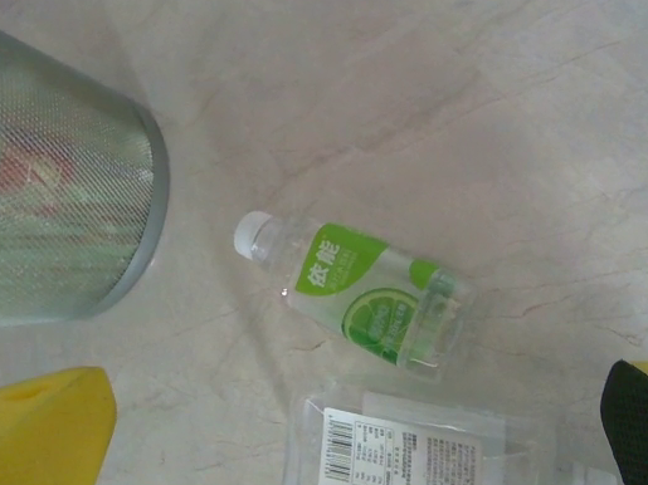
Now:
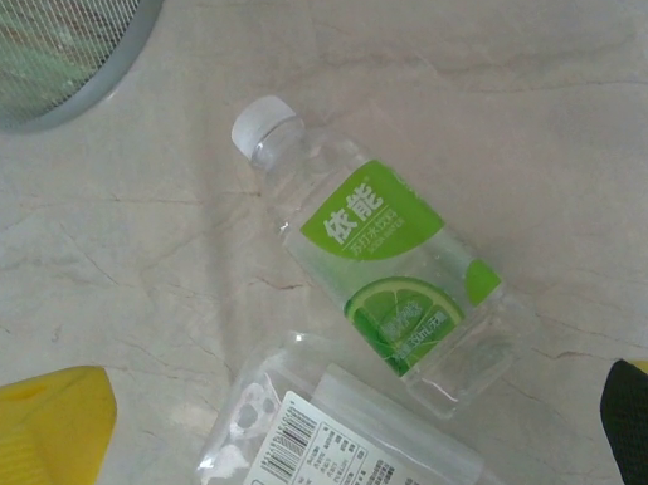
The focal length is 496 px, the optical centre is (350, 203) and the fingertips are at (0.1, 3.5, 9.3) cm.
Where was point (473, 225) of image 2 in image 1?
[425, 243]
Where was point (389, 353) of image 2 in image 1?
[381, 349]
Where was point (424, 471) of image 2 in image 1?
[437, 428]
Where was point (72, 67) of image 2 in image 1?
[120, 248]
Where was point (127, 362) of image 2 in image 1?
[220, 457]
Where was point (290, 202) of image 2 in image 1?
[281, 274]
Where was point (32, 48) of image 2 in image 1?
[91, 244]
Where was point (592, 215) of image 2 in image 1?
[503, 201]
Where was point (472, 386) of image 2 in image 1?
[444, 350]
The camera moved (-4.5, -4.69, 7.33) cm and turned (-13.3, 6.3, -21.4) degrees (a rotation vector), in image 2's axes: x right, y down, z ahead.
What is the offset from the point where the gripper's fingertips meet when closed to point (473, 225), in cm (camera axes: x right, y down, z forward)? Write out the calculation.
In image 1: (425, 243)
Lens distortion: small
With the camera's turn undone = (425, 243) rotated by (13.3, -6.3, 21.4) degrees = (373, 144)
Parallax in x = 373 - 473 = -100 px
Pixels from centre = 373 - 350 = 23 px
Depth = (focal length * move right - pixels from centre * move ahead) / parallax = (496 * (-4.5) - 23 * 7.33) / (-100) = (-2232 - 168.59) / (-100) = -2400.59 / (-100) = 24.0 cm
Right of the camera = (x - centre x) * depth / focal length = (473 - 350) * 24.0 / 496 = 6.0 cm
Down from the camera = (y - centre y) * depth / focal length = (225 - 203) * 24.0 / 496 = 1.1 cm
From the fingertips = (right, down, depth) - fingertips = (6.0, 1.1, 24.0) - (0.1, 3.5, 9.3) = (5.9, -2.4, 14.7) cm
Between the fingers? no
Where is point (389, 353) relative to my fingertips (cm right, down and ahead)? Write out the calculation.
In image 1: (381, 349)
Lens distortion: small
With the camera's turn undone = (381, 349) rotated by (13.3, -6.3, 21.4) degrees = (295, 224)
Parallax in y = 224 - 353 = -129 px
Pixels from centre = 224 - 203 = 21 px
Depth = (focal length * move down - pixels from centre * move ahead) / parallax = (496 * (-4.69) - 21 * 7.33) / (-129) = (-2326.24 - 153.93) / (-129) = -2480.17 / (-129) = 19.2 cm
Right of the camera = (x - centre x) * depth / focal length = (389 - 350) * 19.2 / 496 = 1.5 cm
Down from the camera = (y - centre y) * depth / focal length = (353 - 203) * 19.2 / 496 = 5.8 cm
From the fingertips = (right, down, depth) - fingertips = (1.5, 5.8, 19.2) - (0.1, 3.5, 9.3) = (1.4, 2.3, 9.9) cm
Between the fingers? no
